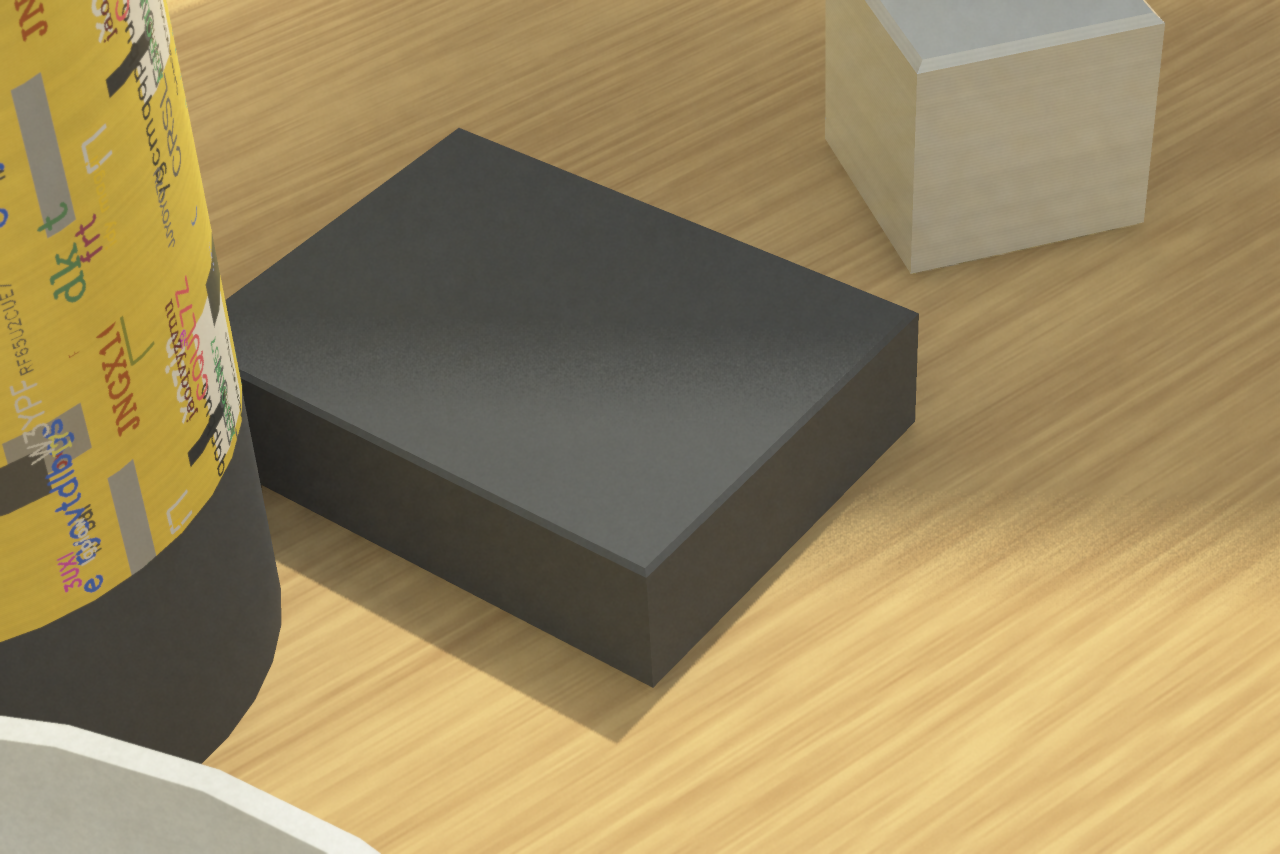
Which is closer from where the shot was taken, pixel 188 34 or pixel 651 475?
pixel 651 475

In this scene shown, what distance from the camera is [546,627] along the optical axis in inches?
14.35

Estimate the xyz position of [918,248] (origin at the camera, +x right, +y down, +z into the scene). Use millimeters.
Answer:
(47, -30, 422)

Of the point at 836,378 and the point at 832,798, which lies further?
the point at 836,378

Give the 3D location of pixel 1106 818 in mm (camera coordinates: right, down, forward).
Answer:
(63, 53, 335)

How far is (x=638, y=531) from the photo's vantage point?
0.348 m

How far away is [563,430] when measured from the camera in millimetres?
365

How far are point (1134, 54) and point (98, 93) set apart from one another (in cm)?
19.0

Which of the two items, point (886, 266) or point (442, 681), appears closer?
point (442, 681)

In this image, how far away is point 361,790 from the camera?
0.345 meters

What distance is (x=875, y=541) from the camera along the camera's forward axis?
0.378 metres

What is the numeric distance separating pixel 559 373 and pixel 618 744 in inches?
2.32

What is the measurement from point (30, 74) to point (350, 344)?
11.3 centimetres

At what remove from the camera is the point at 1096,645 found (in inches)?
14.16

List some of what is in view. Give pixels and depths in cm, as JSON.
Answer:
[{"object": "box", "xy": [565, 395], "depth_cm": 37.1}]

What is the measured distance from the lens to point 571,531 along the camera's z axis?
34.8 cm

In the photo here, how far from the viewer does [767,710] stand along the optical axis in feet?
1.158
